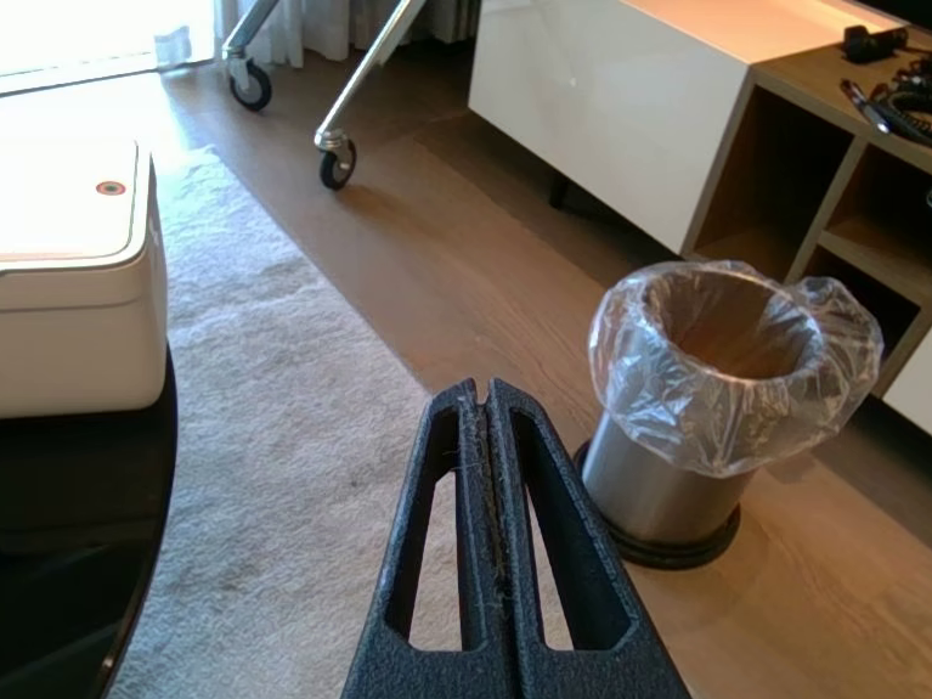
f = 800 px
> would the white boxy container at (5, 247) travel farther from the camera or closer to it on its way to the trash bin at (701, 399)?
farther
> Would the trash bin at (701, 399) be too wide to fit between fingers spread 10 cm apart? Yes or no?
yes
> If the trash bin at (701, 399) stays put, which way does the white boxy container at (5, 247) go to reach it, right or left?
right
> To get to the trash bin at (701, 399), does the white boxy container at (5, 247) need to travel up or down in the frame?
down
